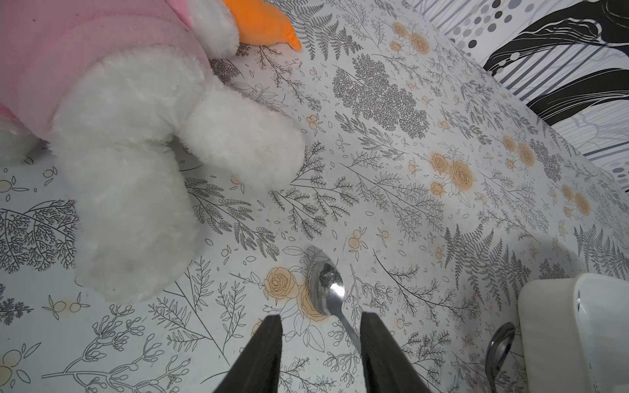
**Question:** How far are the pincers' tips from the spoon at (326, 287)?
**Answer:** Estimated at 0.109 meters.

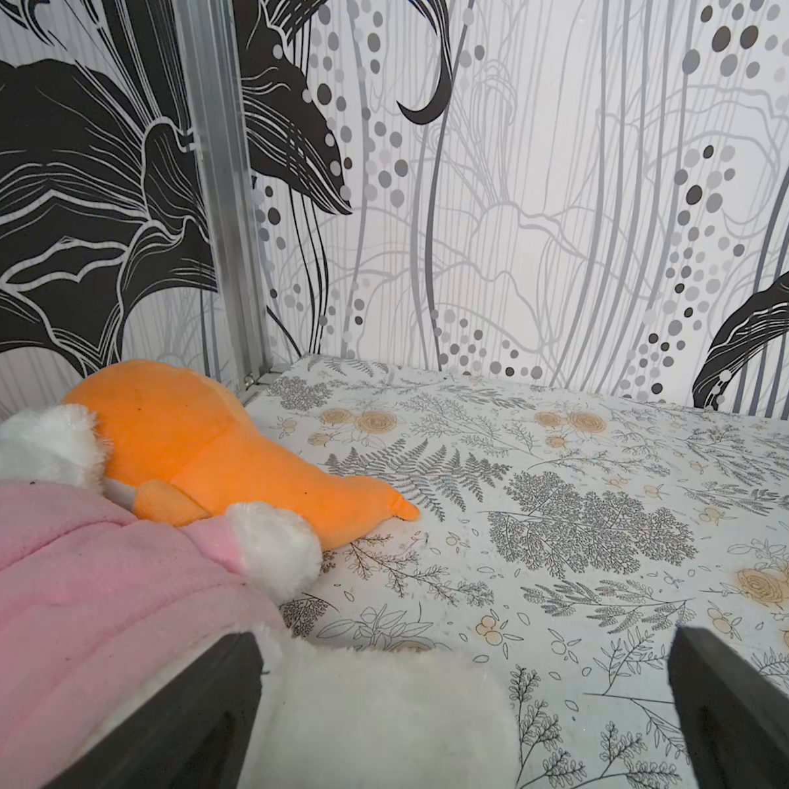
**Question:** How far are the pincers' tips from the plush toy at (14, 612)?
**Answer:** Estimated at 0.137 meters.

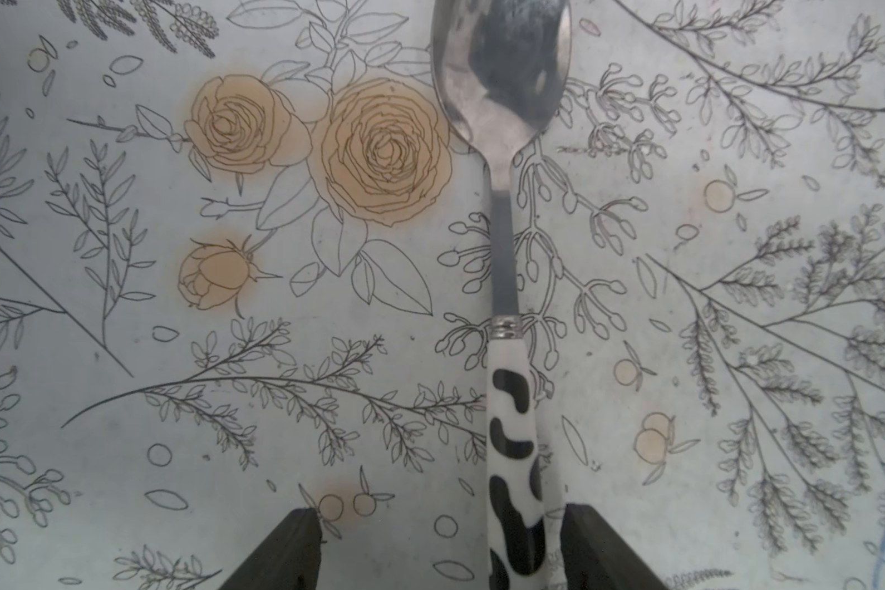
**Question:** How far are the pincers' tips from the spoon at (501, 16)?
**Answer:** Estimated at 0.130 meters.

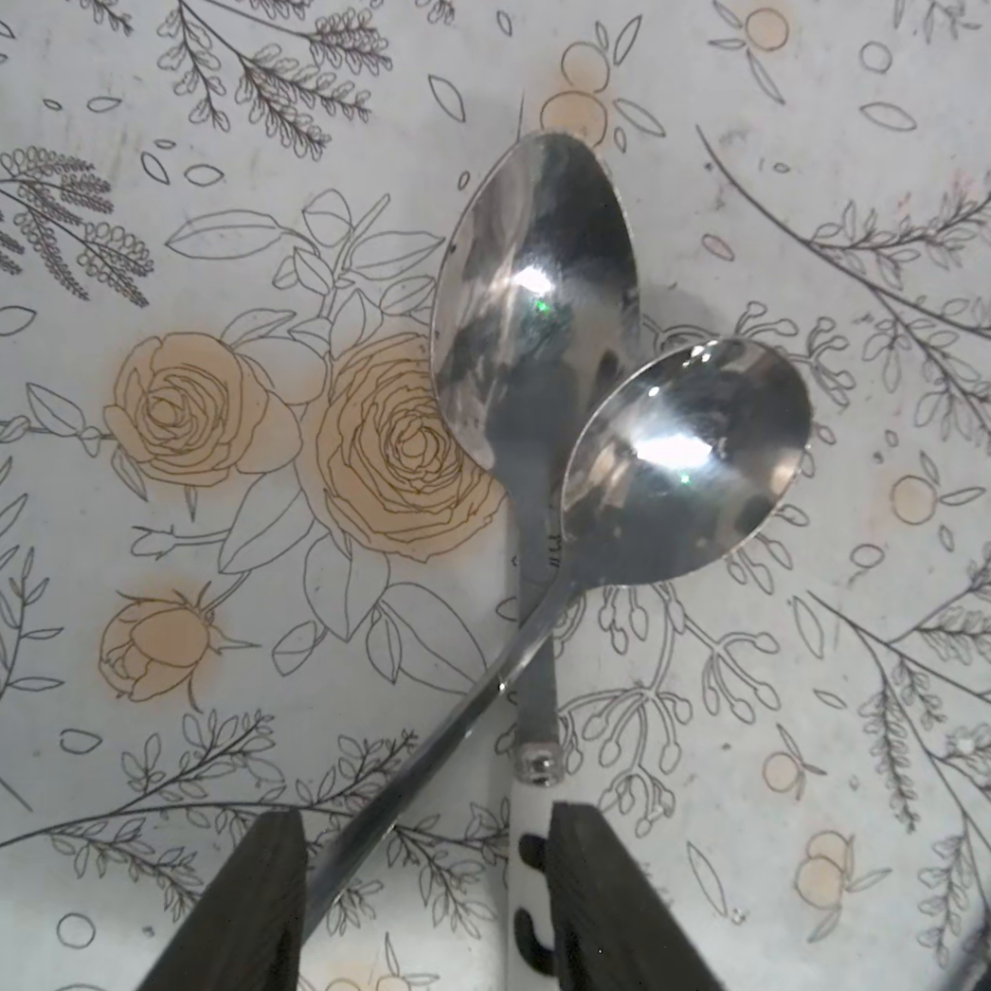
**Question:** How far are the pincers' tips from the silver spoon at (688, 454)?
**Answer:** Estimated at 0.068 meters.

